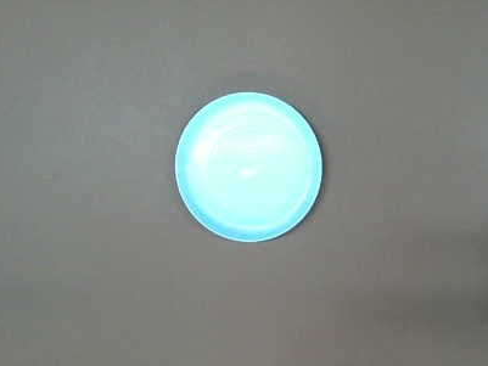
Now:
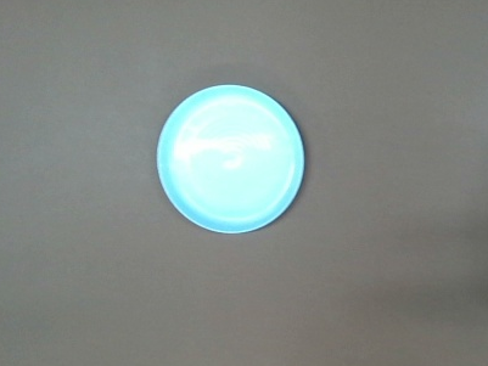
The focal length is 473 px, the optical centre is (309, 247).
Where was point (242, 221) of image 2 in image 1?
[256, 230]
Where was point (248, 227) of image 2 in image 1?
[262, 237]
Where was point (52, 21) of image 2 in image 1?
[80, 17]
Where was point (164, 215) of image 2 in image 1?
[178, 219]
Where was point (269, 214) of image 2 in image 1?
[283, 225]
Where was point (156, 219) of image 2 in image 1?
[169, 222]
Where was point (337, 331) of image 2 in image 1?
[344, 347]
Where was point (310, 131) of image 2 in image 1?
[331, 144]
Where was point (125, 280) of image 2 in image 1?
[135, 280]
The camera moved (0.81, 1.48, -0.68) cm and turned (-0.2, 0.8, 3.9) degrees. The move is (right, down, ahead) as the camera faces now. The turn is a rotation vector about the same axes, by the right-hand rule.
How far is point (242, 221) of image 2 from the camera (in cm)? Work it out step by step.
Same point in image 1: (256, 230)
Lens distortion: small
Without the rotation = (256, 230) rotated by (0.2, -0.8, -3.9) degrees = (248, 232)
Disparity in y = 232 − 221 = 11 px
Pixels from centre = 232 − 247 = -15 px
Depth = (focal length × move down − pixels from centre × move ahead) / disparity = (473 × 1.48 − (-15) × (-0.68)) / 11 = (700.04 − 10.2) / 11 = 689.84 / 11 = 62.7 cm
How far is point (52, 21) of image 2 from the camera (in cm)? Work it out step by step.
Same point in image 1: (80, 17)
Lens distortion: small
Without the rotation = (80, 17) rotated by (0.2, -0.8, -3.9) degrees = (56, 30)
Disparity in y = 30 − 21 = 9 px, too small to triangulate
Depth by eye ≈ 59.0 cm
